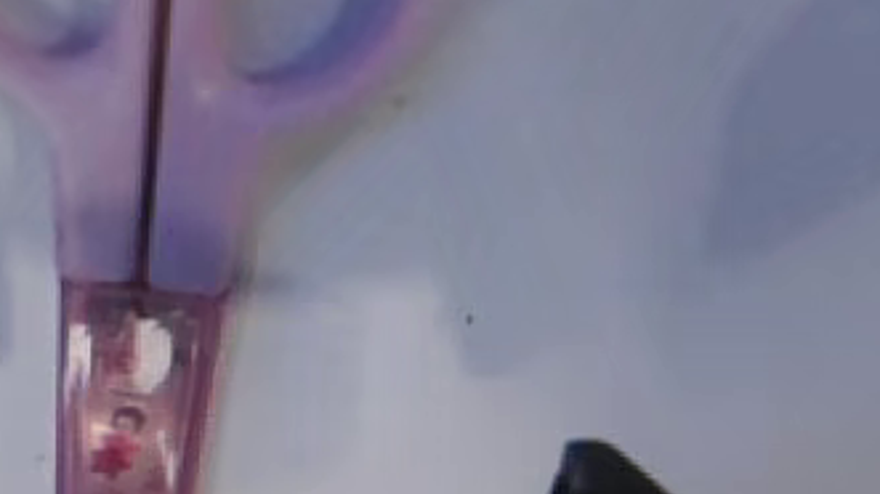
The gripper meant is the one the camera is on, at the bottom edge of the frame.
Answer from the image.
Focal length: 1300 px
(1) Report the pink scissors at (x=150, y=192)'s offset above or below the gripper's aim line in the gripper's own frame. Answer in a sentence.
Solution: The pink scissors at (x=150, y=192) are 1.7 cm up.
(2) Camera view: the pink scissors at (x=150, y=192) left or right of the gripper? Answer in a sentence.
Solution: It's left for the pink scissors at (x=150, y=192).
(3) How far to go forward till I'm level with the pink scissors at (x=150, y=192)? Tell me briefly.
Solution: Around 2.9 cm to go.
